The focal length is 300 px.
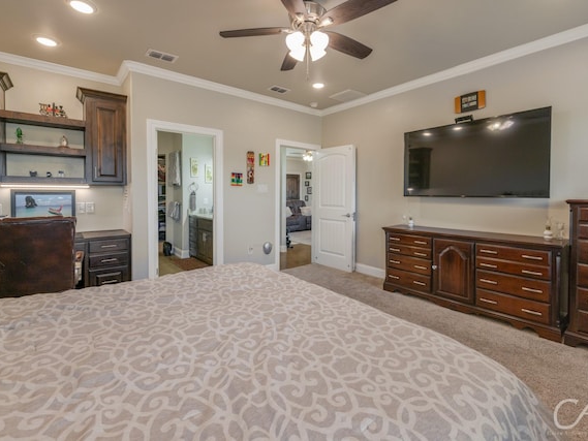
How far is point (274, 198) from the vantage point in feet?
15.5

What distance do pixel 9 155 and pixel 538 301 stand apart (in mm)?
5519

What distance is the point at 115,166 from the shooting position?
3.55 metres

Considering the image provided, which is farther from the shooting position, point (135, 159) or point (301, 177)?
point (301, 177)

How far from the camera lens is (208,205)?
234 inches

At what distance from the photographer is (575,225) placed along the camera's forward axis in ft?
7.88

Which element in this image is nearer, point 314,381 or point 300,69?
point 314,381

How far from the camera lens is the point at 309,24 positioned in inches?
82.4

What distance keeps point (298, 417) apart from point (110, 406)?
48cm

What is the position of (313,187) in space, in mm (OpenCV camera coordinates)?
(358, -598, 5347)

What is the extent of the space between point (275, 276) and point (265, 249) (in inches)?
109

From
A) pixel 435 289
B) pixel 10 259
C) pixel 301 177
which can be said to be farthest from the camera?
pixel 301 177

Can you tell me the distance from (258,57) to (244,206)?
2.00 meters

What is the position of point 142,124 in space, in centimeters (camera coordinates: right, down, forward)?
(-179, -113, 350)

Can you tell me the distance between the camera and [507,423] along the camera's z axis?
2.58ft

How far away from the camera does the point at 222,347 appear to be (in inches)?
40.9

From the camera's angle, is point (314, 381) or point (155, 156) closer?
point (314, 381)

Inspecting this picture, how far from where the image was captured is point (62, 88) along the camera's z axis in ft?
11.6

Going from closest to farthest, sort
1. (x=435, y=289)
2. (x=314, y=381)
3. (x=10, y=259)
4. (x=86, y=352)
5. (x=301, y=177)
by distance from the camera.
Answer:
(x=314, y=381) < (x=86, y=352) < (x=10, y=259) < (x=435, y=289) < (x=301, y=177)

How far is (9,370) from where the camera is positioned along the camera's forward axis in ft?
2.97

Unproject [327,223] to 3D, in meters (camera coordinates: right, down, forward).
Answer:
(0.58, 0.05, 5.14)

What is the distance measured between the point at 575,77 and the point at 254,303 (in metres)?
3.55

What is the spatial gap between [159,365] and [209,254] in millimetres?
4232
